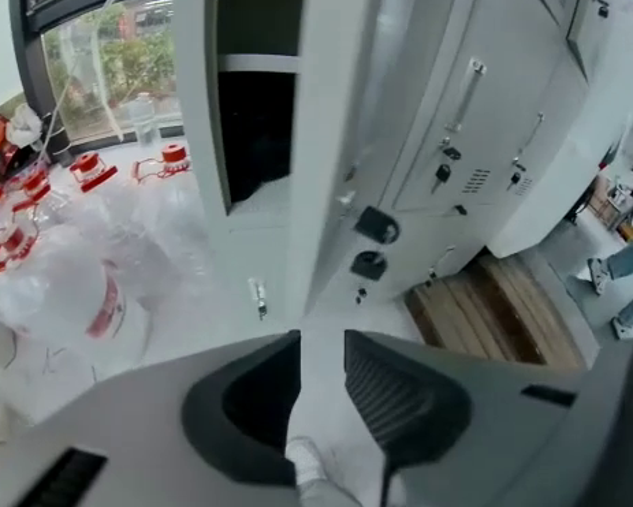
Distance from camera to the spot at pixel x=179, y=182: does it exceed 30 inches? True or false?
false

Distance from camera to the spot at pixel x=192, y=92: does it exceed 2 inches? True or false?
true

Distance from camera to the spot at pixel x=480, y=327: does it exceed 10 inches? True or false?
true

Distance from camera to the spot at pixel x=274, y=271: does it exceed 10 inches? True or false?
true

Distance from camera to the spot at pixel x=464, y=242: does it exceed 10 inches? True or false?
true

